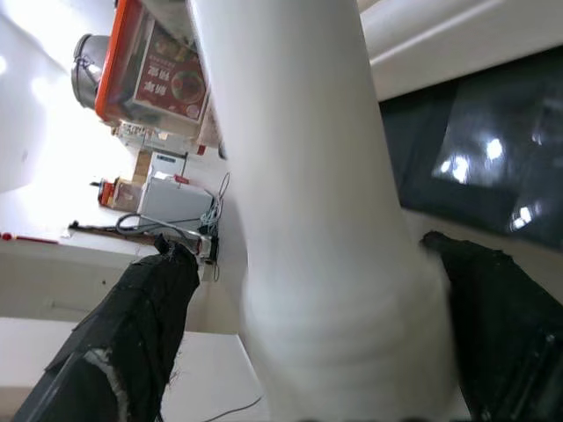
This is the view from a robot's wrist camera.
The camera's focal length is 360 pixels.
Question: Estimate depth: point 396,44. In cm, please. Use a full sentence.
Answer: The depth of point 396,44 is 14.5 cm.

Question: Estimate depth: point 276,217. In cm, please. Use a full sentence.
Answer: The depth of point 276,217 is 6.3 cm.

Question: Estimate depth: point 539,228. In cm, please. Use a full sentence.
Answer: The depth of point 539,228 is 11.8 cm.

